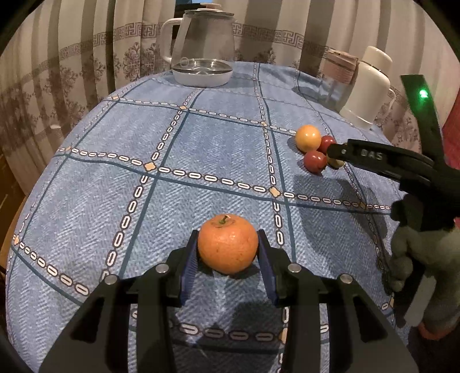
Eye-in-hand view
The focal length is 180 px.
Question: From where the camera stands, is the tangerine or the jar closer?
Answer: the tangerine

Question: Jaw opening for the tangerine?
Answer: 3.6 centimeters

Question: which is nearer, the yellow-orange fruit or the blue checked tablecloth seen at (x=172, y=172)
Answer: the blue checked tablecloth

